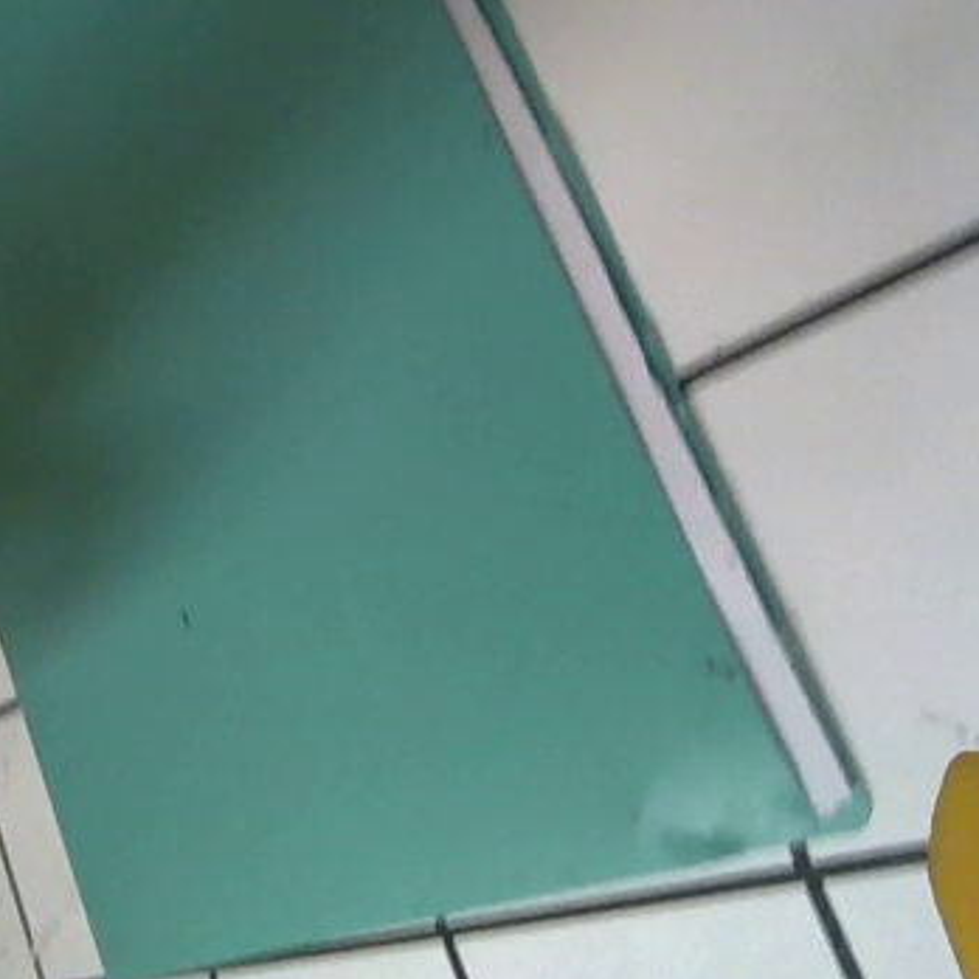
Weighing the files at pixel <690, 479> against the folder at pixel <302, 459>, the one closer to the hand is the files.
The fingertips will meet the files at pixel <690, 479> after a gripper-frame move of 2.6 inches right, 1.6 inches down and 5.1 inches forward.
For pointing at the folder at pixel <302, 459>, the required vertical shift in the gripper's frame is down.
